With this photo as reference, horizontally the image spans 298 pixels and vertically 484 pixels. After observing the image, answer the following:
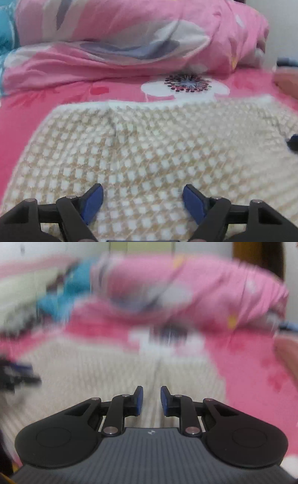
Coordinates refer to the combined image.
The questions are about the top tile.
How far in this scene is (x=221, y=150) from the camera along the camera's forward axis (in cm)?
17.2

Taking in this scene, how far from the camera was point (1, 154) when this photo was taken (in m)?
0.208

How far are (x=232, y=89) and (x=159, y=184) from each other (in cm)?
44.9

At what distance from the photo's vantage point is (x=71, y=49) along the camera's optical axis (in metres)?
0.445

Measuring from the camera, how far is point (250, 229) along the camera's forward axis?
0.060 meters

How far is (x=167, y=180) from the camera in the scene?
14.8 centimetres

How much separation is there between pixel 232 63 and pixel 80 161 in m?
0.606

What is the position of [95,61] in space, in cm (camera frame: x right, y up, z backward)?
(-13.3, 15.5, -45.4)

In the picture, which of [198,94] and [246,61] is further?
[246,61]

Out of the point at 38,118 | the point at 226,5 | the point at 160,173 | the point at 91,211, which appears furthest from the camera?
the point at 226,5

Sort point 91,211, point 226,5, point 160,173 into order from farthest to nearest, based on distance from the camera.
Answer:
point 226,5
point 160,173
point 91,211

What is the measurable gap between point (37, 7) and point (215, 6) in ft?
2.084

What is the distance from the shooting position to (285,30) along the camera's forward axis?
50.23 inches

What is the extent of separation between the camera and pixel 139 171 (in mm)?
155

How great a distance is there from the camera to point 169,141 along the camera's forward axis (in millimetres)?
180

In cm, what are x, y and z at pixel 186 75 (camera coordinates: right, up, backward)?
(11.3, 13.8, -54.6)

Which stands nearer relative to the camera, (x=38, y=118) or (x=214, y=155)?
(x=214, y=155)

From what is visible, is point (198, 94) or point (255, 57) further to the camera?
point (255, 57)

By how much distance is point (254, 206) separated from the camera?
8.2 cm

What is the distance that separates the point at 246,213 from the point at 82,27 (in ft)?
1.660

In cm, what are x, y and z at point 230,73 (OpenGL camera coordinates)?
(29.9, 18.2, -63.4)

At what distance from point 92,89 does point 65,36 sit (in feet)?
0.616

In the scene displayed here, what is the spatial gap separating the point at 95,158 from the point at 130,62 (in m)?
0.348
